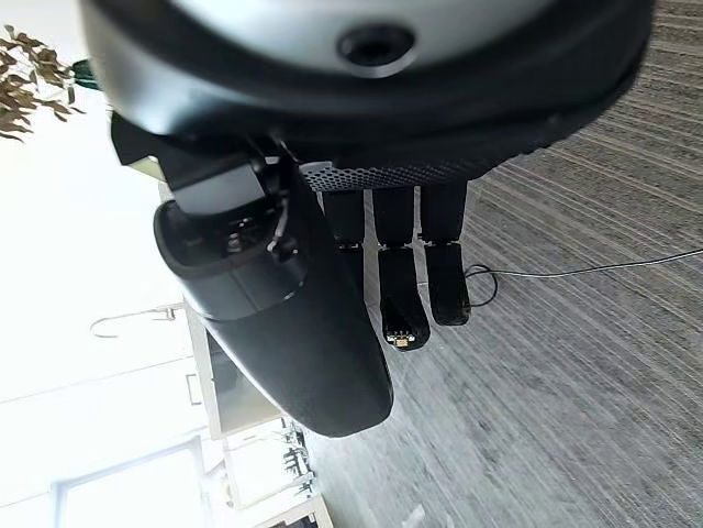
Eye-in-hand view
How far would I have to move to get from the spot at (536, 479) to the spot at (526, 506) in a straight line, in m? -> It comes to 0.112m.
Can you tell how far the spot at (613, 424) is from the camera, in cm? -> Somewhere near 66.3cm.
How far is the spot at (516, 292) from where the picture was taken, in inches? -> Looks like 32.3in.
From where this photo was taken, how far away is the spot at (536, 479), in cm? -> About 86.0cm from the camera.
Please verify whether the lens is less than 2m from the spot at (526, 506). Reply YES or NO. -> YES
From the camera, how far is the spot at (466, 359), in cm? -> About 102.9cm from the camera.
